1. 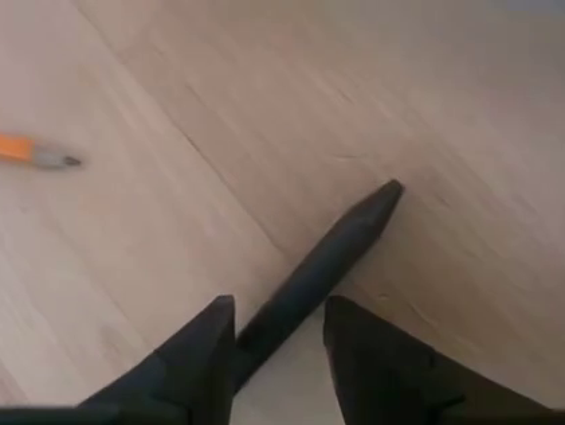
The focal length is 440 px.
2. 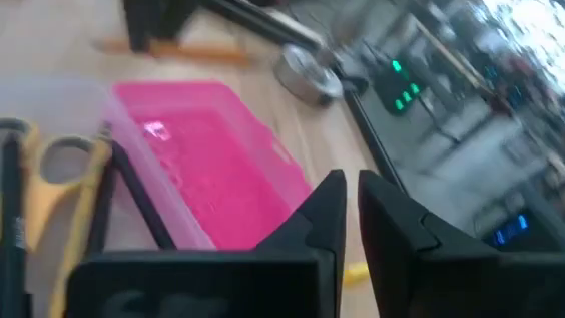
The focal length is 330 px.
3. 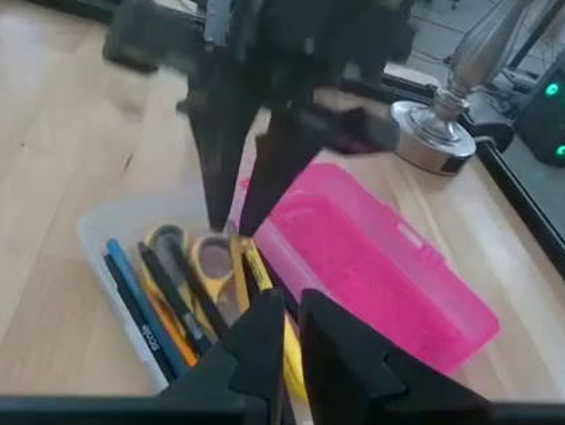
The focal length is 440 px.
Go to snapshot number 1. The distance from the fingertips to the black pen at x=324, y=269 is 19 mm.
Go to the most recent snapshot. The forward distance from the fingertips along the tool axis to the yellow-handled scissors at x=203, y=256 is 210 mm.
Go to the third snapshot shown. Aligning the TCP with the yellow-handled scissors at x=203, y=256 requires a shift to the left.
